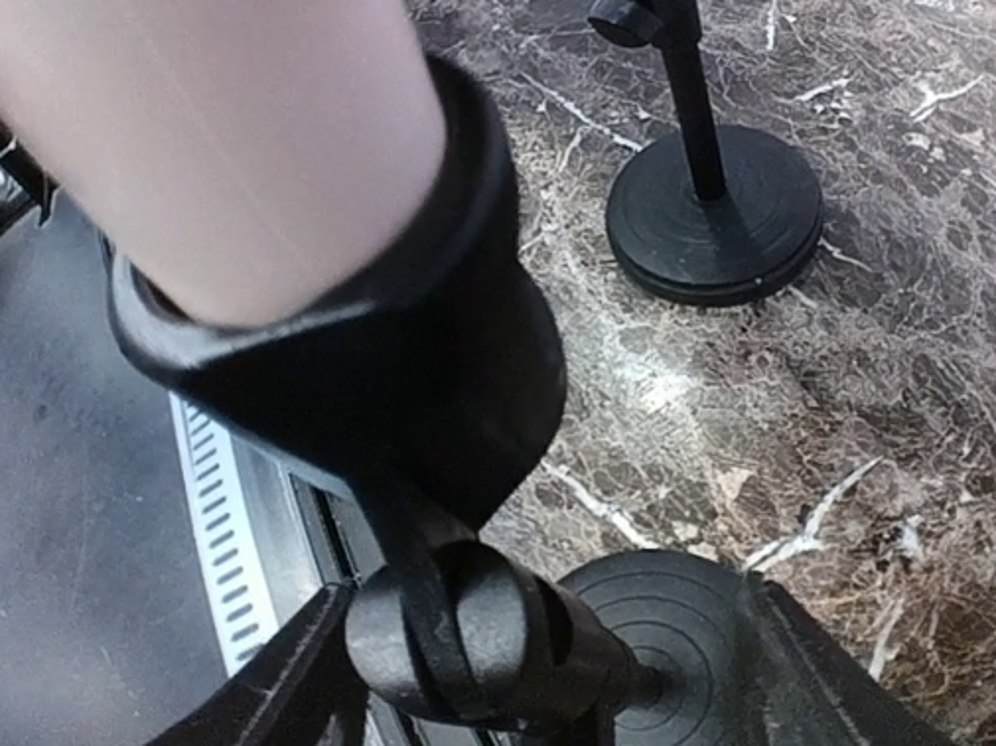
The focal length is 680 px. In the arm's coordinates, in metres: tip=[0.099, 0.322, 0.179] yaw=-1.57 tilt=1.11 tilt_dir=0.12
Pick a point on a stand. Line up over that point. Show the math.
Stand: pixel (716, 210)
Where the gripper would land: (549, 619)
Gap right in the picture ≈ 0.048 m
Gap up in the picture ≈ 0.209 m
Picture right, in the arm's axes = (cos(yaw), sin(yaw)) = (cos(-1.57), sin(-1.57)) = (0.001, -1.000)
Picture up, in the arm's axes = (-sin(yaw), cos(yaw)) = (1.000, 0.001)
Move = gap right × picture right + gap up × picture up = 0.048 × (0.001, -1.000) + 0.209 × (1.000, 0.001) = (0.209, -0.048) m
Target = tip + move = (0.099, 0.322) + (0.209, -0.048) = (0.308, 0.274) m
Length of the move = √(0.209² + (-0.048)²) = 0.214 m
Lined up before the move (within 0.02 m)? 0.214 ≥ 0.02, so no
